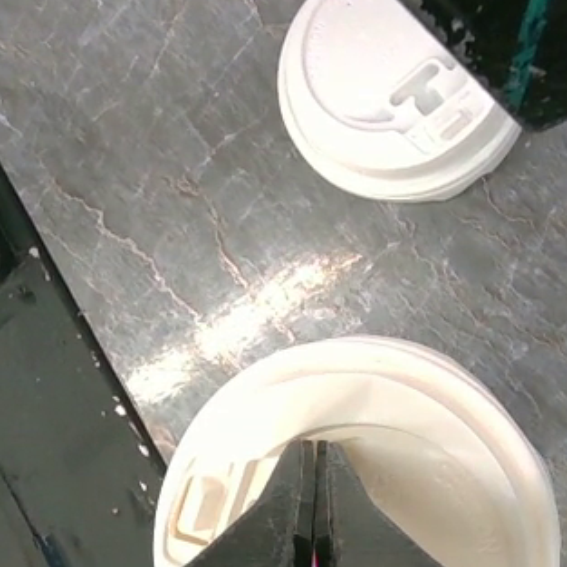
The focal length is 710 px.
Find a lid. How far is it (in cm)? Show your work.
Pixel: (384, 115)
Edges: (294, 22), (461, 190)
Size in the image = √((461 - 294)² + (190 - 22)²) = 237 px
True size ≈ 8.4 cm
Distance = focal length × true size / size in the image = 710 × 8.4 / 237 = 25.2 cm
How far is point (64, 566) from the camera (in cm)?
28.8
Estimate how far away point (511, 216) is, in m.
0.253
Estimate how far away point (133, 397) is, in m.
0.284
